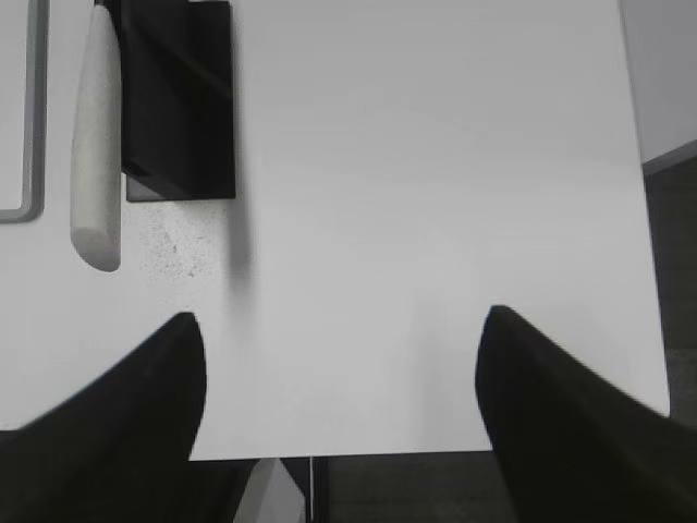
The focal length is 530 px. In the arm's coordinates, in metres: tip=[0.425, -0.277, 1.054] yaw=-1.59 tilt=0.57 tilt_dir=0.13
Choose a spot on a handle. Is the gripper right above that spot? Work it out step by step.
Handle: pixel (95, 179)
Going straight down, the gripper lands at: (374, 325)
Offset right in the picture ≈ -0.123 m
Offset up in the picture ≈ 0.071 m
Picture right, in the arm's axes = (cos(yaw), sin(yaw)) = (cos(-1.59), sin(-1.59)) = (-0.019, -1.000)
Picture up, in the arm's axes = (-sin(yaw), cos(yaw)) = (1.000, -0.019)
Move = offset right · picture right + offset up · picture up = -0.123 · (-0.019, -1.000) + 0.071 · (1.000, -0.019) = (0.073, 0.122) m
Goal = tip + move = (0.425, -0.277) + (0.073, 0.122) = (0.498, -0.155) m
Length of the move = √(0.073² + 0.122²) = 0.142 m
Lined up (within 0.02 m)? 0.142 ≥ 0.02, so no
